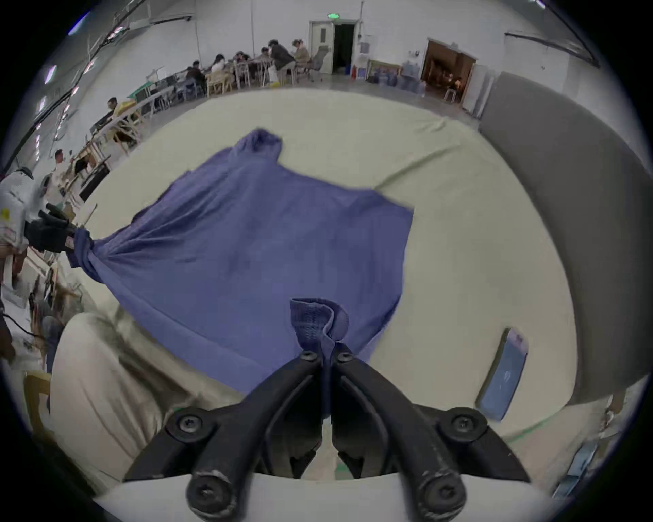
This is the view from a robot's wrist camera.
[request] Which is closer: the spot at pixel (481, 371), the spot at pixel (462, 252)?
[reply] The spot at pixel (481, 371)
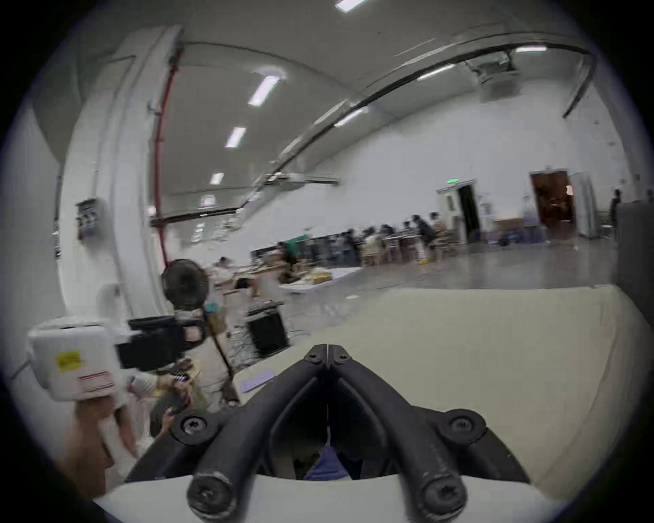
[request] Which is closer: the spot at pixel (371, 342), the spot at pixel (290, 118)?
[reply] The spot at pixel (371, 342)
